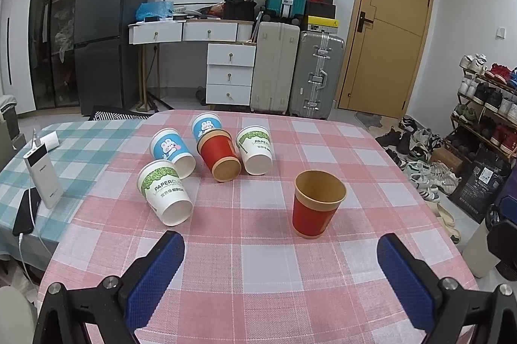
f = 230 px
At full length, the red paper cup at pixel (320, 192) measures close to 4.0in.
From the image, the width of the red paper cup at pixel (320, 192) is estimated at 2.4in.
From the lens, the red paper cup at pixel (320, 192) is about 13.8in away.
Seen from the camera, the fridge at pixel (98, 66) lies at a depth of 51.7in.
